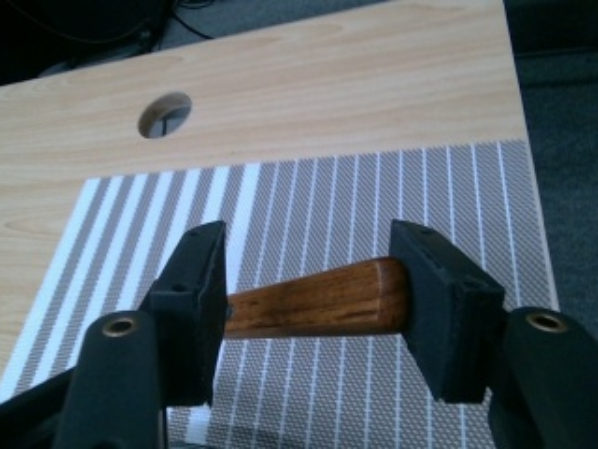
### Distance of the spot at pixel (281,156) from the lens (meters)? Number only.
0.266

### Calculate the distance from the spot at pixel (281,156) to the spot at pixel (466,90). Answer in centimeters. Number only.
11.9

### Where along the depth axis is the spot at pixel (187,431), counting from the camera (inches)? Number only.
7.7

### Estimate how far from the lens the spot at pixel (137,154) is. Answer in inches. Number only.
12.2

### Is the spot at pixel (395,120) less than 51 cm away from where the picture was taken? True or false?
True

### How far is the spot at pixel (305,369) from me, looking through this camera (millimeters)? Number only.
196

